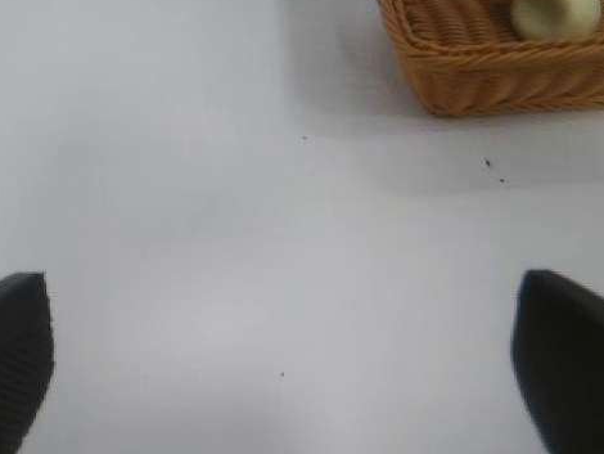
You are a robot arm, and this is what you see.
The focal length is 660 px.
**Question:** Is the spot at (375,40) at less than 40 inches from the camera?
**Answer:** Yes

**Question:** Could you tell me how far apart the spot at (375,40) and the spot at (578,450) really are?
**Answer:** 16.6 inches

**Question:** What's the camera's distance to the spot at (528,118)?
**Answer:** 17.3 inches

**Question:** Seen from the camera, which is farther off, the spot at (578,450) or the spot at (388,124)?
**Answer:** The spot at (388,124)

**Question:** How far from the camera would you say the spot at (262,233) is?
**Answer:** 15.5 inches

**Question:** What distance separates the spot at (262,233) from the spot at (388,124)?
**Answer:** 4.7 inches

**Question:** Checking: how far is the spot at (220,102) from my camera right now?
**Answer:** 17.9 inches

